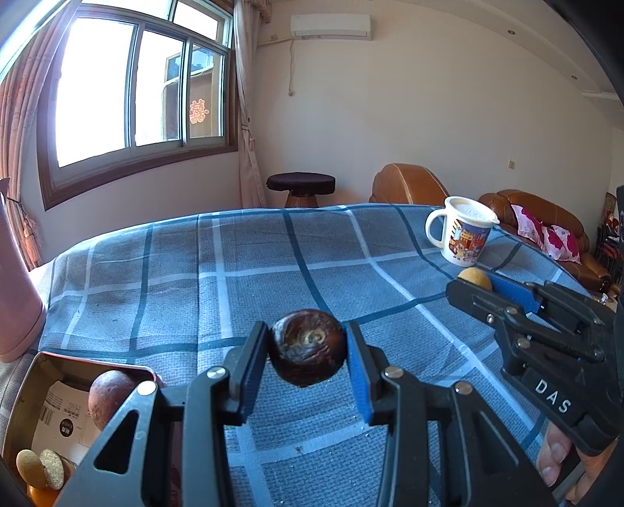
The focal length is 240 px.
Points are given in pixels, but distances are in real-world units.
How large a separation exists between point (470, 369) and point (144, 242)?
1.370 ft

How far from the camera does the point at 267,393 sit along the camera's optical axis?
0.159 m

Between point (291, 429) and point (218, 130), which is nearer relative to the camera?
point (291, 429)

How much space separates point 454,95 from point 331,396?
273.4cm

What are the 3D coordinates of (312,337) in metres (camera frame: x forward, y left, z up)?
(0.108, -0.003, -0.033)

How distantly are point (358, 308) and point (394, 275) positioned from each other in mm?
96

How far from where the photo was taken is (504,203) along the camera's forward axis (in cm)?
166.1

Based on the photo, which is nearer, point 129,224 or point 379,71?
point 129,224

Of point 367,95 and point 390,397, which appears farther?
point 367,95

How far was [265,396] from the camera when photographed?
156mm

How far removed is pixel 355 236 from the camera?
0.357m

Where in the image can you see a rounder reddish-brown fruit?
(111, 391)

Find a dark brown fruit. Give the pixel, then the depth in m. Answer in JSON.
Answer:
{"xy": [308, 351], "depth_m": 0.104}

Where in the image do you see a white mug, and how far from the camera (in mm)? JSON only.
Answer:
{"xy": [463, 233], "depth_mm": 311}

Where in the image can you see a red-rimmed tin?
[23, 386]

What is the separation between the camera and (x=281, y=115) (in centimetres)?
206.3

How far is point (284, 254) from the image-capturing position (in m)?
0.318

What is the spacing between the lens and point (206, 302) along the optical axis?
0.795 ft

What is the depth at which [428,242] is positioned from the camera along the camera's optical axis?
0.386 metres

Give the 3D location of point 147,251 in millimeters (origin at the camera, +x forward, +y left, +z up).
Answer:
(275, 216, 21)

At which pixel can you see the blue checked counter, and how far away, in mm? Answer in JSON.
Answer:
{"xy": [241, 272], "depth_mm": 288}

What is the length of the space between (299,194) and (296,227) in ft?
5.558
